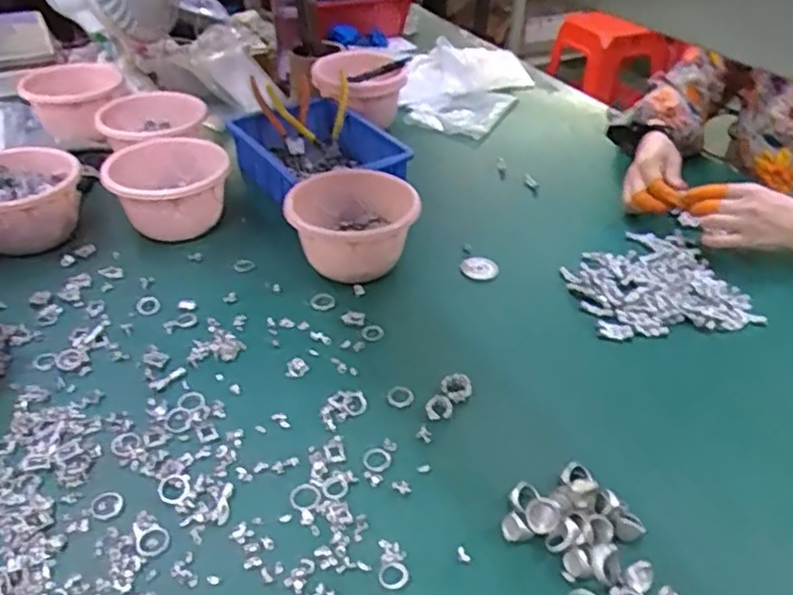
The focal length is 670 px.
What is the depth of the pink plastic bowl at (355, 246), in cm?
79.2
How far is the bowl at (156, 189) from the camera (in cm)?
85.2
